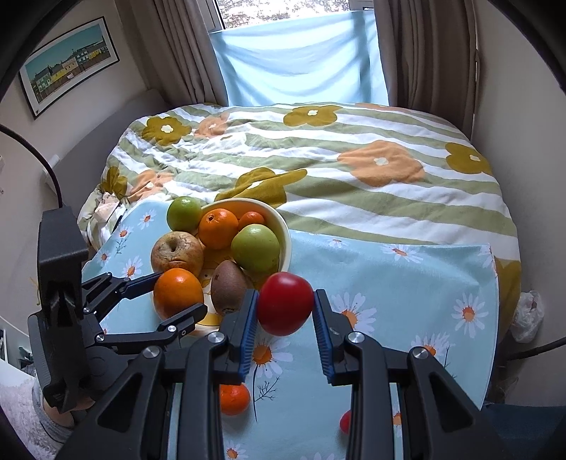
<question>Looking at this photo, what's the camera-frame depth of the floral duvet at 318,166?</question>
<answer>672 millimeters</answer>
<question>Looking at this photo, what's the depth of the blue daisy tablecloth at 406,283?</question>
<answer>220 millimeters</answer>
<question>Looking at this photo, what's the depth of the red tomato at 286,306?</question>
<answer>109 millimeters</answer>
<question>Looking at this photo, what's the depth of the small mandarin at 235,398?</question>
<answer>159 millimeters</answer>
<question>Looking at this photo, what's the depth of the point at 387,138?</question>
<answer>694 millimeters</answer>
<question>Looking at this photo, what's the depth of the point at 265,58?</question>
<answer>1053 millimeters</answer>
